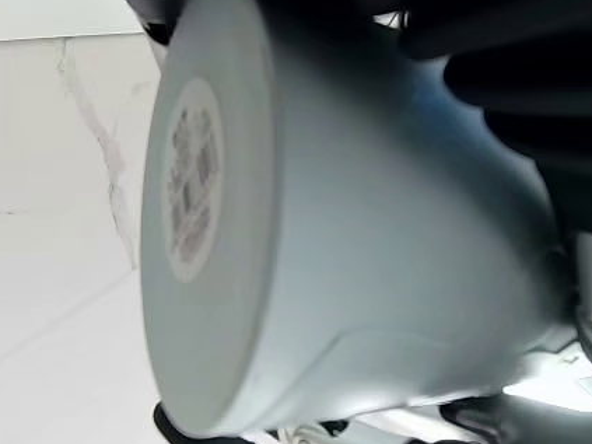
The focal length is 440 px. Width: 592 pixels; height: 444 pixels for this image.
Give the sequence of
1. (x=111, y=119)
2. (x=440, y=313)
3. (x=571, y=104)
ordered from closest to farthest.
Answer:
(x=571, y=104) → (x=440, y=313) → (x=111, y=119)

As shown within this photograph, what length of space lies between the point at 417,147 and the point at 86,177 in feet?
1.80

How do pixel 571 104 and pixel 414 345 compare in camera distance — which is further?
pixel 414 345

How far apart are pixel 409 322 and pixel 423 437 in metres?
0.06

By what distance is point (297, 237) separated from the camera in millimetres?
60

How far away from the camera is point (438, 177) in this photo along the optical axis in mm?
69

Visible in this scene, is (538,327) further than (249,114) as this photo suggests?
Yes

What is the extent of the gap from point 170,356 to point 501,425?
3.04 inches

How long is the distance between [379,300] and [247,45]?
0.04 meters

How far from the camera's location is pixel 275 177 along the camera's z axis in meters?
0.06

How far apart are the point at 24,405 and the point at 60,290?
115 millimetres

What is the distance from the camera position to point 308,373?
0.07 meters

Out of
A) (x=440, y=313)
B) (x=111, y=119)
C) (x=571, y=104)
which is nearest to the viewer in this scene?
(x=571, y=104)

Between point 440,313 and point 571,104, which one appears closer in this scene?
point 571,104

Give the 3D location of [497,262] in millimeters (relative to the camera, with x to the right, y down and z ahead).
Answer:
(37, 7, 77)

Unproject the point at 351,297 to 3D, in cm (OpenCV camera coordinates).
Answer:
(0.9, 1.2, 6.6)

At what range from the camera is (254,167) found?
62mm

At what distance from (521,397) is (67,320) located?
47.6 cm

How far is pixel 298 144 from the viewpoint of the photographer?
0.06 m

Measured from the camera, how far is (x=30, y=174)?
0.53 meters

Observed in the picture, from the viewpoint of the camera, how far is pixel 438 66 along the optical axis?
0.07 metres

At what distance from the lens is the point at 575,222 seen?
71 mm

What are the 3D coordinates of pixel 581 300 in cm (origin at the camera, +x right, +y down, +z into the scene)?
(5.8, 1.6, 8.4)
